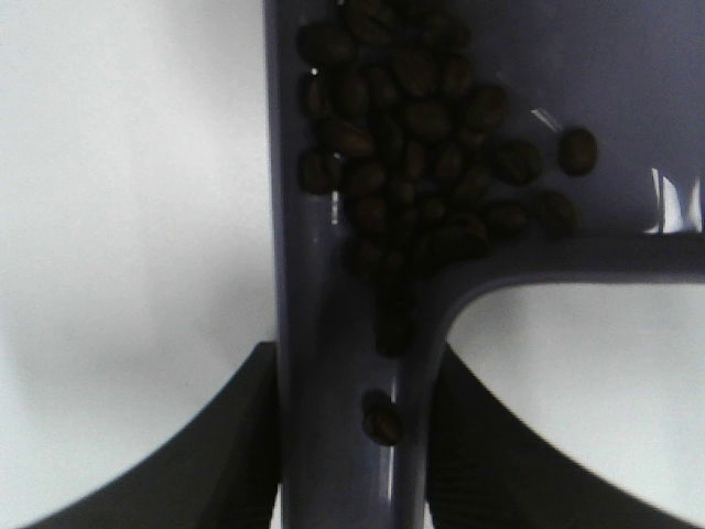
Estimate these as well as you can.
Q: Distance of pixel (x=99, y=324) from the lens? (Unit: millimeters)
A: Pixel (x=99, y=324) has a depth from the camera of 129 millimeters.
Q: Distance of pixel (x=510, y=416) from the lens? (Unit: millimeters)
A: Pixel (x=510, y=416) has a depth from the camera of 88 millimeters.
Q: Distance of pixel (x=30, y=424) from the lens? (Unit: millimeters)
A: Pixel (x=30, y=424) has a depth from the camera of 138 millimeters.
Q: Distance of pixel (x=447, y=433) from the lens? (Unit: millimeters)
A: Pixel (x=447, y=433) has a depth from the camera of 93 millimeters.
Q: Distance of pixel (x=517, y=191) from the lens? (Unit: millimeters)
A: Pixel (x=517, y=191) has a depth from the camera of 126 millimeters.
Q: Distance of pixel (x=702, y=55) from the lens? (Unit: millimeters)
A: Pixel (x=702, y=55) has a depth from the camera of 120 millimeters.
